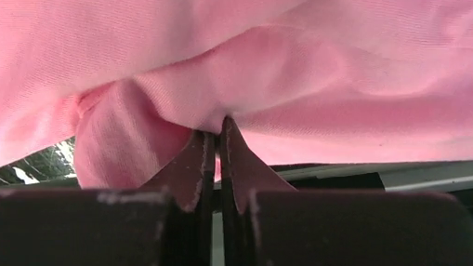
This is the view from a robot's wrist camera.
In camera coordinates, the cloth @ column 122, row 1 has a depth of 10.4 centimeters.
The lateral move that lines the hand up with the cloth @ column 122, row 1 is 2.7 centimeters left.
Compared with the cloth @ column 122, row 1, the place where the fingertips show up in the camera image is lower.
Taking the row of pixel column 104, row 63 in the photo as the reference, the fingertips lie below it.
